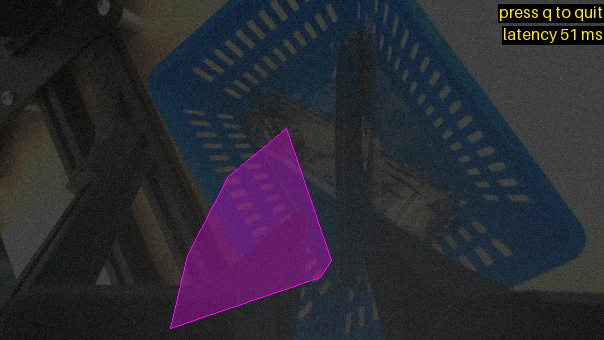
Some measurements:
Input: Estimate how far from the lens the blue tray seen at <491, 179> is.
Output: 0.126 metres
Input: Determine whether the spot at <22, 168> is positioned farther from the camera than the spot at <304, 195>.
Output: yes
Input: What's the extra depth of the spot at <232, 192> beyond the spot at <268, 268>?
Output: 0.082 metres
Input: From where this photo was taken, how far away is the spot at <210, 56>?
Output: 0.147 metres
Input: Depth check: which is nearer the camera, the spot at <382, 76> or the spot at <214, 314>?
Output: the spot at <214, 314>
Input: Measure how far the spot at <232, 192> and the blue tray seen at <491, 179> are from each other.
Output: 0.114 metres
